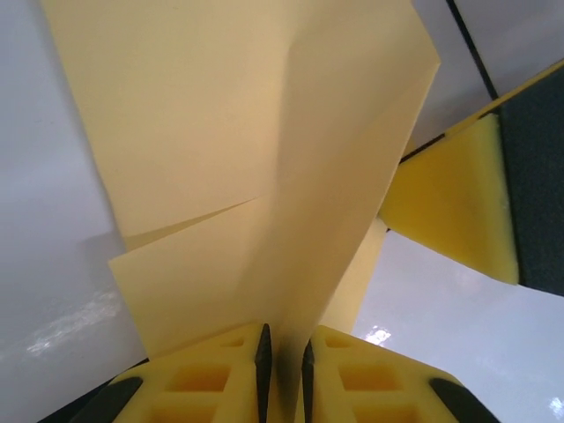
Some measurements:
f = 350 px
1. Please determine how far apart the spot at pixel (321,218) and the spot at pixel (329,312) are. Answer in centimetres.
Just about 2.9cm.
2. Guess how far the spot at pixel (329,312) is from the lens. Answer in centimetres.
Approximately 10.5cm.
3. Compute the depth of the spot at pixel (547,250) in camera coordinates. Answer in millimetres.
Maybe 66mm.
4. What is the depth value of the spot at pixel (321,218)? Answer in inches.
Somewhere near 4.2in.
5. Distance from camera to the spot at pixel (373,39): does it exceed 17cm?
No.
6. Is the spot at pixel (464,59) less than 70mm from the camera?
No.
